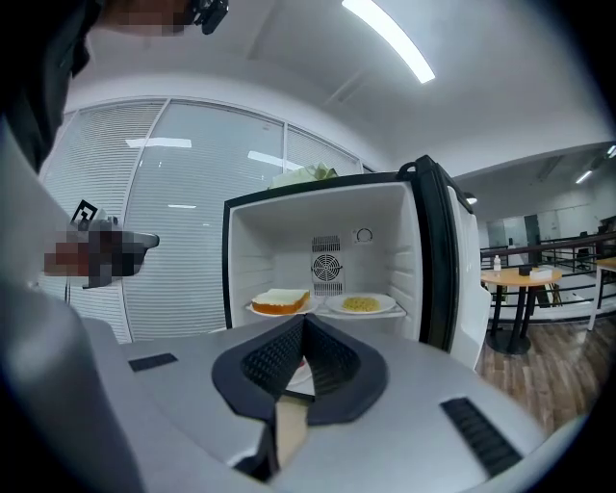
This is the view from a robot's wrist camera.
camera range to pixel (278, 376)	2.9 inches
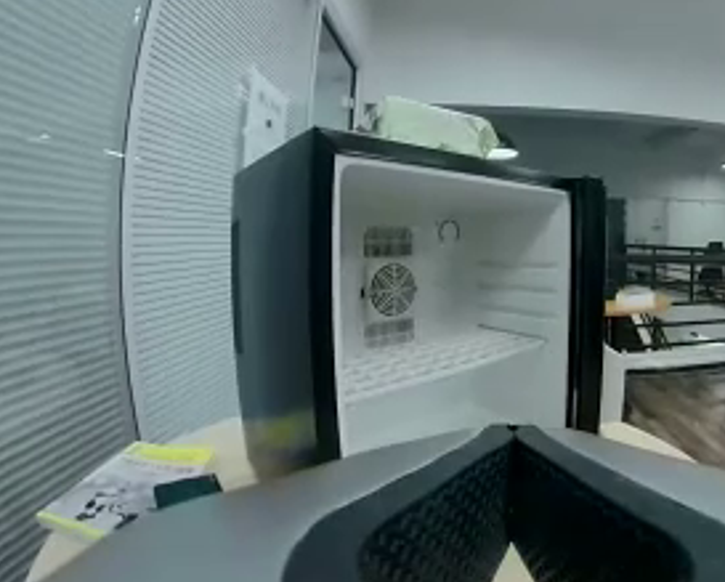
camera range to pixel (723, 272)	112.7 inches
